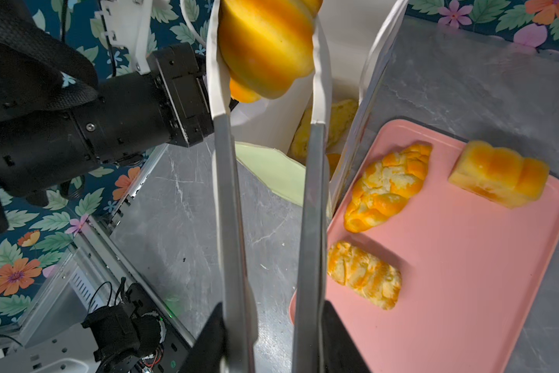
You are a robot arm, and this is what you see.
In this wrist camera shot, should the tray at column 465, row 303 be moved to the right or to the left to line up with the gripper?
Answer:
left
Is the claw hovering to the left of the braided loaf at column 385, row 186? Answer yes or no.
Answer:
yes
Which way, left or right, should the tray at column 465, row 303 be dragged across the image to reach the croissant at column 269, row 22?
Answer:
left
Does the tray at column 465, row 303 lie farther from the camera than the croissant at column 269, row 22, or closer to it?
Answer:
farther
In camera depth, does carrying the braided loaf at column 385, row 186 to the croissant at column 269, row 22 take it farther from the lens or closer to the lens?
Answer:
closer
